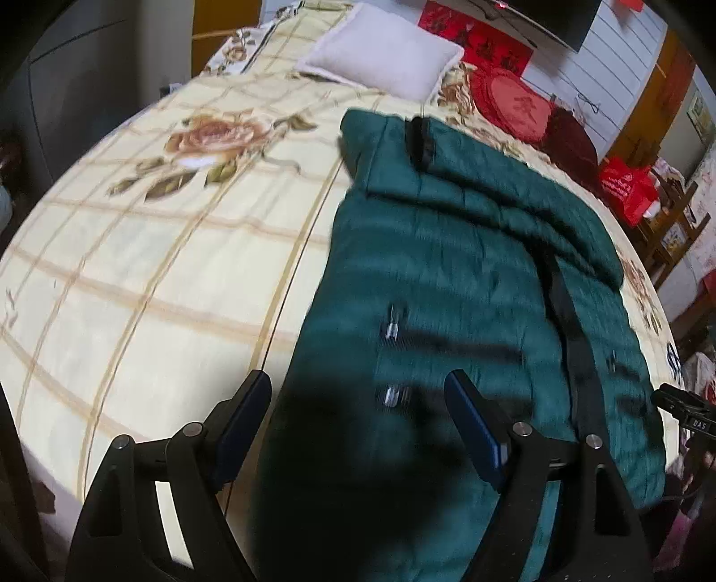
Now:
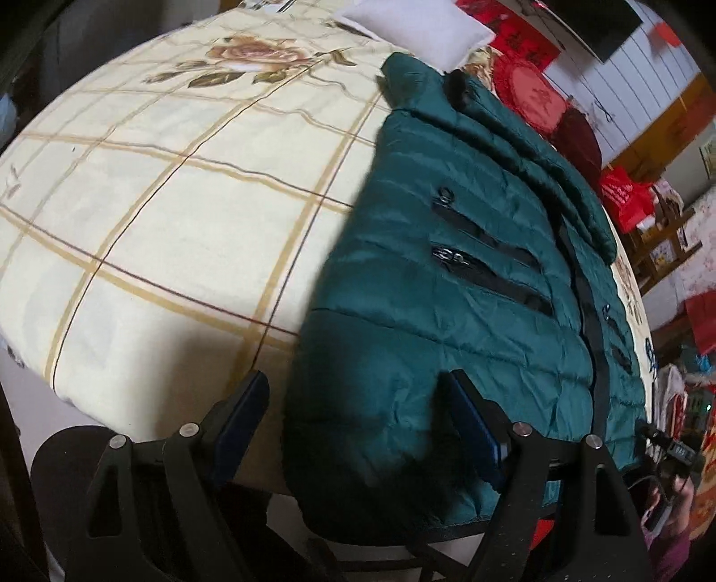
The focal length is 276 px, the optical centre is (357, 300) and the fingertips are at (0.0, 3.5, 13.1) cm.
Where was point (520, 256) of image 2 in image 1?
[495, 354]
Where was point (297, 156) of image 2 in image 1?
[246, 285]
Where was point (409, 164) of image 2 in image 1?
[358, 277]
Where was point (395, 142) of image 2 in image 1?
[344, 247]
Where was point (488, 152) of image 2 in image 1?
[461, 215]
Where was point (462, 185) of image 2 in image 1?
[423, 282]
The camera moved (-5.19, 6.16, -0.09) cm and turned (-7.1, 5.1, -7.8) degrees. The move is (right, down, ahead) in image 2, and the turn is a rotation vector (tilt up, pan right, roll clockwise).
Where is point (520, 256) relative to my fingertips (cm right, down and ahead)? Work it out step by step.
Same point in image 1: (495, 354)
Lens distortion: too large to triangulate
Estimated depth ≈ 18.2 cm
Right of the camera ≈ 12.4 cm
Down from the camera ≈ -3.4 cm
From the fingertips = (right, down, depth) − fingertips = (12.4, -3.4, 18.2) − (0.0, 3.5, 13.1) = (12.4, -6.9, 5.1) cm
Would closing now pinch that exact spot? no
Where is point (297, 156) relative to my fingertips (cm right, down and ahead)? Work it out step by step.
Same point in image 1: (246, 285)
Lens distortion: noticeable, but triangulation still works here
With the camera's turn undone = (246, 285) rotated by (7.1, -5.1, 7.8) degrees = (220, 231)
Shift in x = 220 − 297 = -77 px
Pixels from centre = 220 − 357 = -137 px
Depth = (focal length × move right − pixels from centre × move ahead) / shift = (276 × (-5.19) − (-137) × (-0.09)) / (-77) = (-1432.44 − 12.33) / (-77) = -1444.77 / (-77) = 18.8 cm
Right of the camera ≈ -4.6 cm
Down from the camera ≈ -11.2 cm
From the fingertips = (right, down, depth) − fingertips = (-4.6, -11.2, 18.8) − (0.0, 3.5, 13.1) = (-4.6, -14.7, 5.7) cm
Would closing now pinch that exact spot? no
